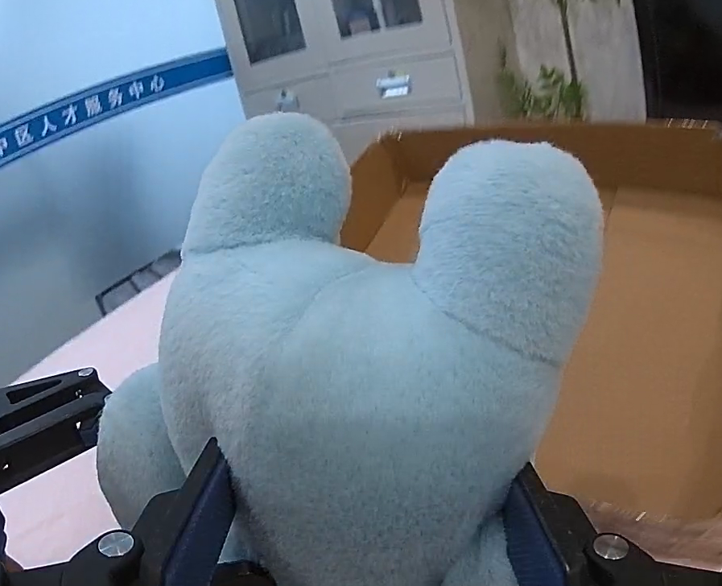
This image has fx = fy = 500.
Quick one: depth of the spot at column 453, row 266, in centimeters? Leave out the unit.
9.9
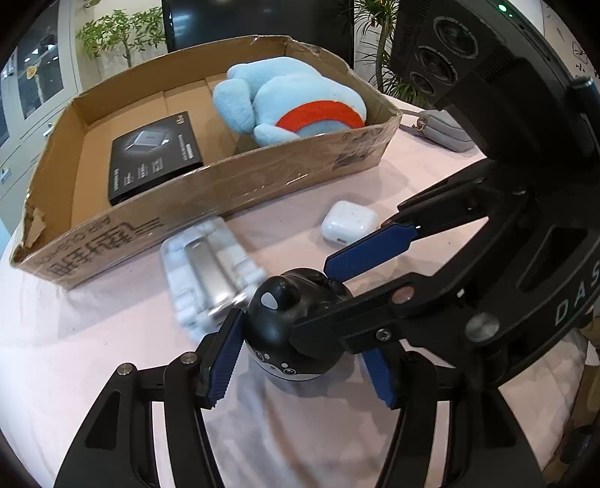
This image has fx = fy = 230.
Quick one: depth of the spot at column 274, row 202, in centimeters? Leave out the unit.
23.7
